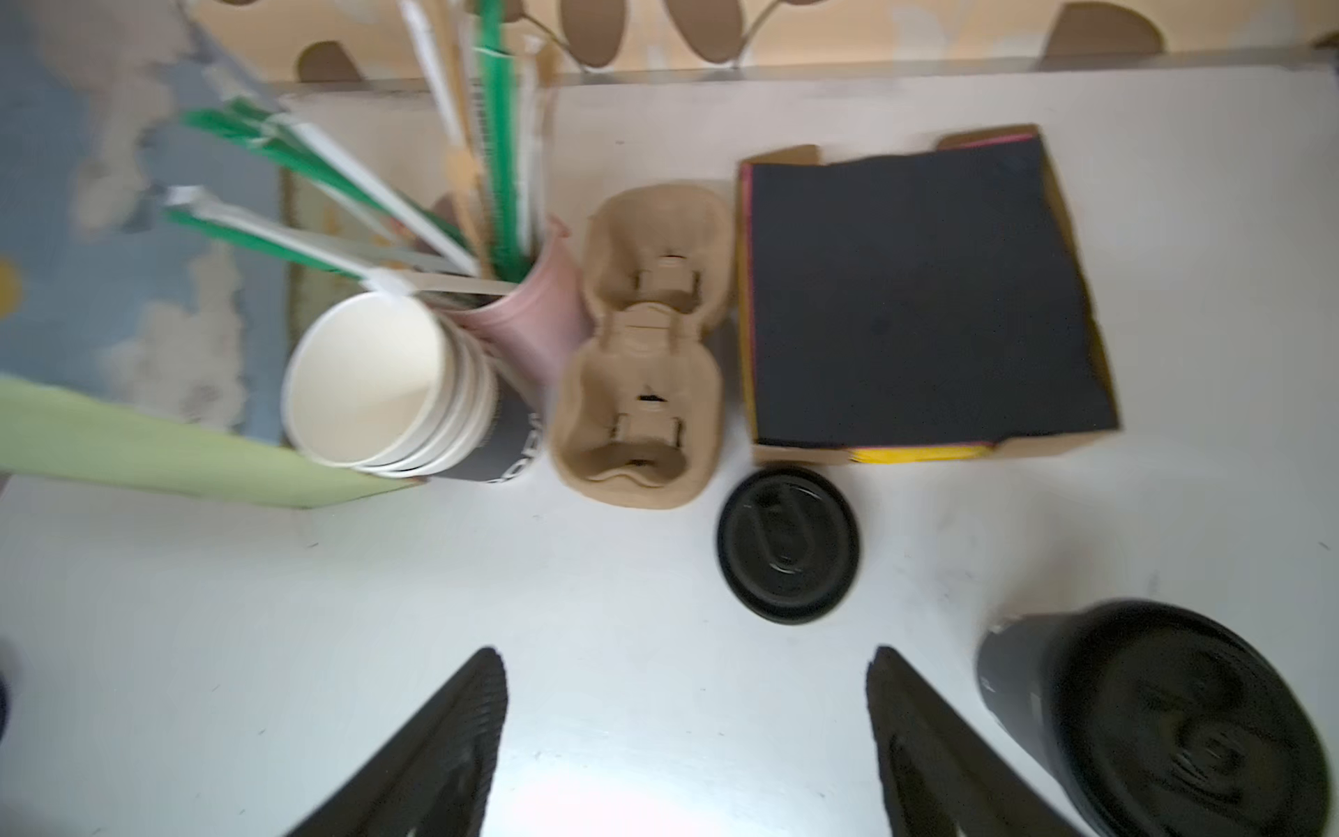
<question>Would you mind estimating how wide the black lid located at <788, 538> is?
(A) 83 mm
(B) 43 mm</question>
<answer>A</answer>
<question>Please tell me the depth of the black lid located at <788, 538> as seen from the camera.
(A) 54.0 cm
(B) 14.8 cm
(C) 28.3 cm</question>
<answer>C</answer>
